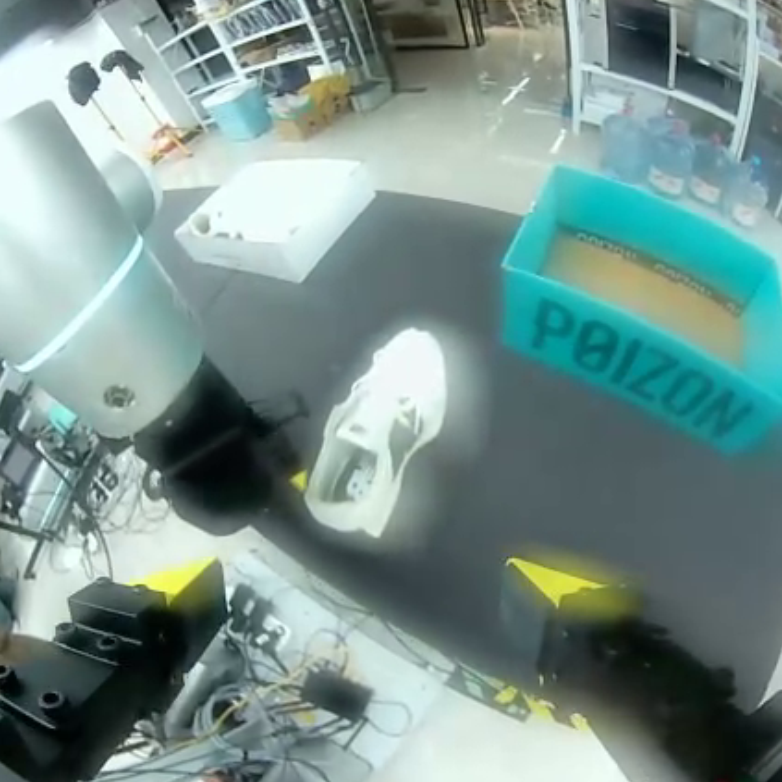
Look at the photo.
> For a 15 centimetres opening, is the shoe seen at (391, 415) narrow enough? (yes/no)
Yes.
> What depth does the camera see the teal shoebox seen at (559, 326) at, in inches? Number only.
16.7
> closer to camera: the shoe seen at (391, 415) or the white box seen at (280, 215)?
shoe
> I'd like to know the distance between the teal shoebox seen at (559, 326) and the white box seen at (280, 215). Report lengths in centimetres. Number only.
54.0
